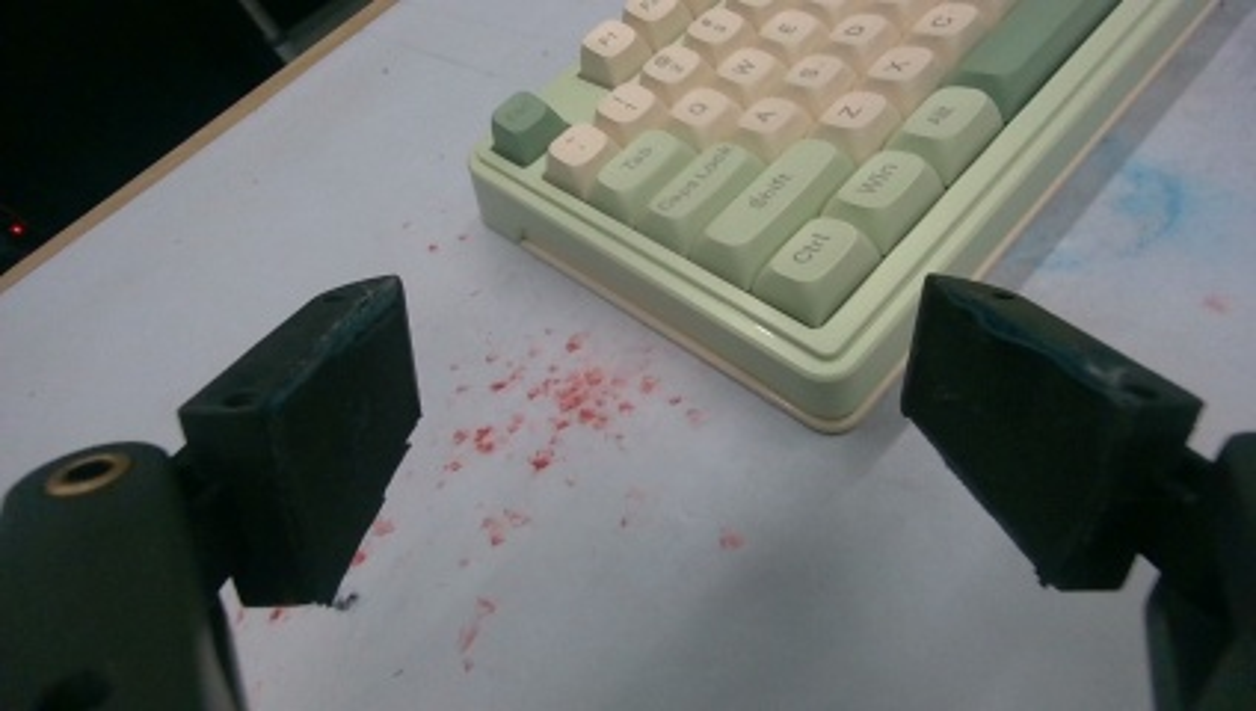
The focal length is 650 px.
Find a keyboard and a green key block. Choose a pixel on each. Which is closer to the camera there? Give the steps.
Keyboard: at (777, 155), depth ≈ 15.8 cm
Green key block: at (528, 125), depth ≈ 18.5 cm
Comparison: 15.8 < 18.5
Closer to the camera: keyboard
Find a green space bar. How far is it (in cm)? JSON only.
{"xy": [1008, 66], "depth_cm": 14.6}
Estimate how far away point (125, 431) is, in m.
0.227
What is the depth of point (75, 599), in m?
0.050
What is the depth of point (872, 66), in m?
0.161
